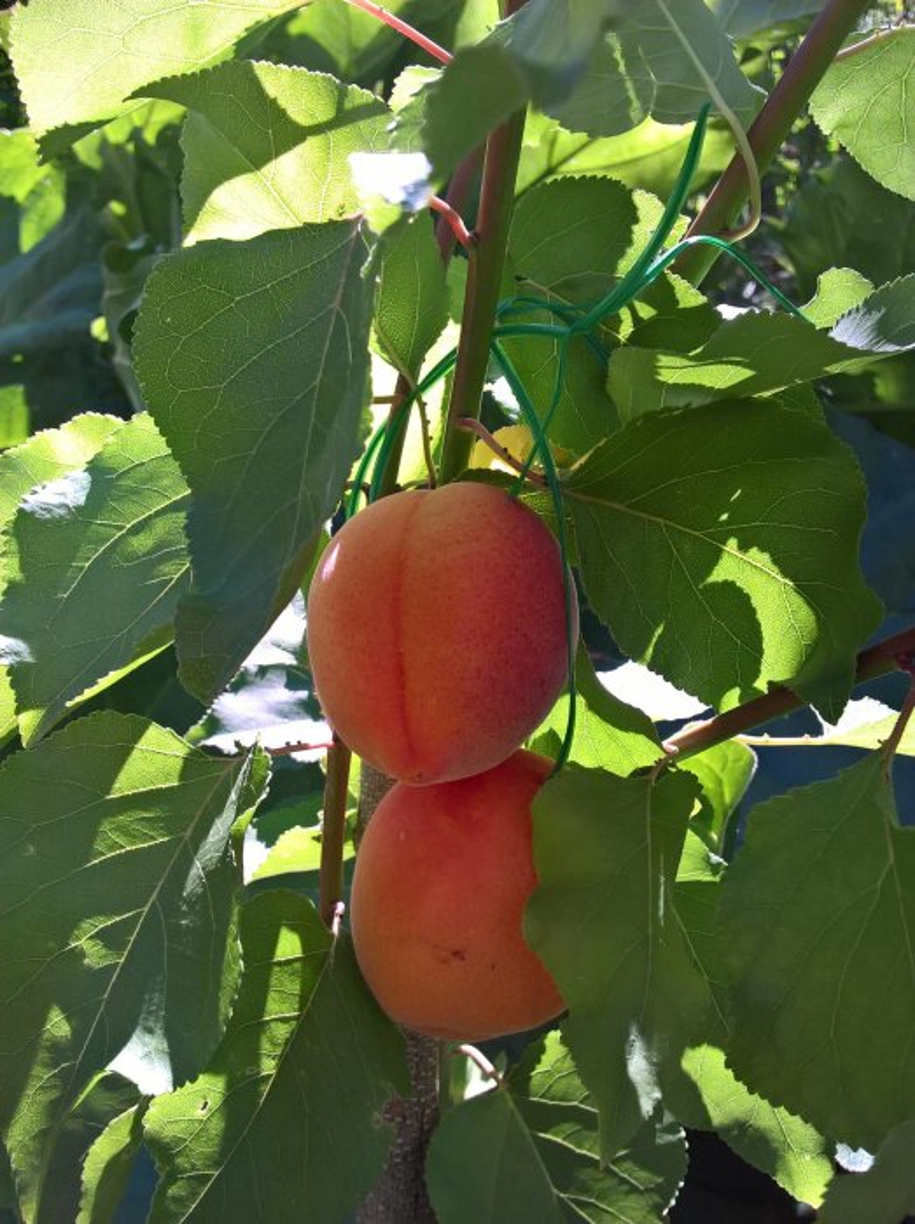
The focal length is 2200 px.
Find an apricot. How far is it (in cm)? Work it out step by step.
Pixel: (438, 630)
Edge pixels: (406, 780), (469, 483)
Size in the image = √((469 − 406)² + (780 − 483)²) = 304 px
Actual size ≈ 5.8 cm
Distance = focal length × actual size / size in the image = 2200 × 5.8 / 304 = 42.0 cm
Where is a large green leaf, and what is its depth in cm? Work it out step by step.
Pixel: (254, 418)
Edge pixels: (209, 698), (279, 233)
Size in the image = √((279 − 209)² + (698 − 233)²) = 470 px
Actual size ≈ 8.1 cm
Distance = focal length × actual size / size in the image = 2200 × 8.1 / 470 = 37.9 cm
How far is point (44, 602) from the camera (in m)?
0.46
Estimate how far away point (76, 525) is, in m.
0.46
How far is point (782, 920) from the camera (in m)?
0.44
